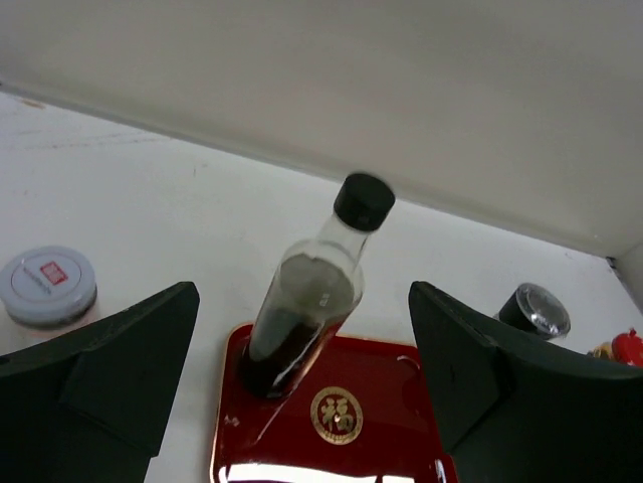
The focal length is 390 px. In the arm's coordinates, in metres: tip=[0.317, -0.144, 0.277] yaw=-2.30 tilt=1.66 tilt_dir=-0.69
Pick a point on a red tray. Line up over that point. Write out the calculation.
Red tray: pixel (356, 423)
Spot straight below the gripper: (202, 475)
Offset right in the picture ≈ 0.141 m
Offset up in the picture ≈ 0.060 m
Picture right, in the arm's axes = (cos(yaw), sin(yaw)) = (cos(-2.30), sin(-2.30)) = (-0.666, -0.746)
Picture up, in the arm's axes = (-sin(yaw), cos(yaw)) = (0.746, -0.666)
Move = offset right × picture right + offset up × picture up = 0.141 × (-0.666, -0.746) + 0.060 × (0.746, -0.666) = (-0.049, -0.145) m
Target = tip + move = (0.317, -0.144) + (-0.049, -0.145) = (0.268, -0.289) m
Distance to move = √((-0.049)² + (-0.145)²) = 0.153 m
Lined up before the move (within 0.02 m)? 0.153 ≥ 0.02, so no
